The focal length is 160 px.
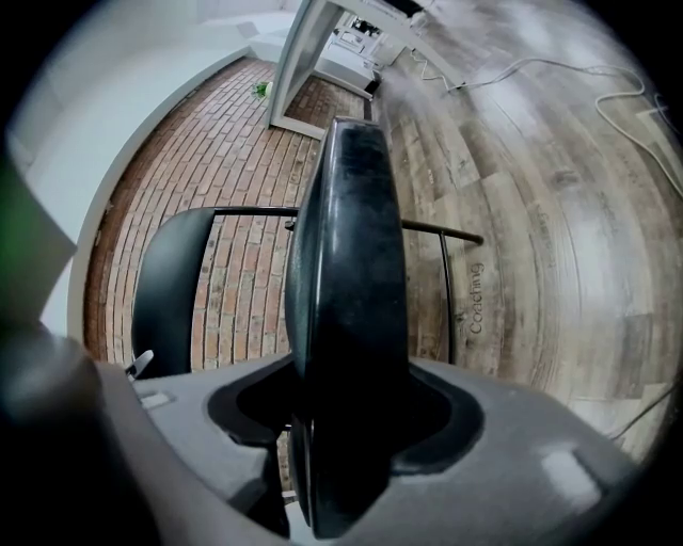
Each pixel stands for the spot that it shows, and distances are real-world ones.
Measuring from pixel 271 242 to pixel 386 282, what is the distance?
691 mm

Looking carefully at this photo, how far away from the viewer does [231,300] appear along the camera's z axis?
564 mm

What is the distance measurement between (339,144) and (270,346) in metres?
0.71

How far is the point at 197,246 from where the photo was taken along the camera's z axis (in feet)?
0.98

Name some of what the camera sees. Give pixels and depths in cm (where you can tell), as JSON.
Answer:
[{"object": "thin frame tube", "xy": [432, 229]}, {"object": "seat", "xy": [347, 310], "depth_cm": 8.3}, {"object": "backrest", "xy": [172, 289]}]

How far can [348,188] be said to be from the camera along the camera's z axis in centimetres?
9.8

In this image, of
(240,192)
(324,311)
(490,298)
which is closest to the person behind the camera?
(324,311)

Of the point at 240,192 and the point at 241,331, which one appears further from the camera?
the point at 240,192

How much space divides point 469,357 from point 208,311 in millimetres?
919

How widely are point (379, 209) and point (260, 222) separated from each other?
712mm

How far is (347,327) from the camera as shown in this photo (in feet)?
0.27

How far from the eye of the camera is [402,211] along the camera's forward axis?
28.84 inches

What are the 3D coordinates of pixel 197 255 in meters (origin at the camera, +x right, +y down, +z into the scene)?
(-0.340, -0.045, 0.297)

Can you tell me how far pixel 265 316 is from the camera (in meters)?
0.62

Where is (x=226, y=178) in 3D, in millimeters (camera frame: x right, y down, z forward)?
(-558, -456, 599)

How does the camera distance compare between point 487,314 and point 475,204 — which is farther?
point 475,204

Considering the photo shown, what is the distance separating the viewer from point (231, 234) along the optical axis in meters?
0.59

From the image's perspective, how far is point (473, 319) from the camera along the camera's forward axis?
395mm
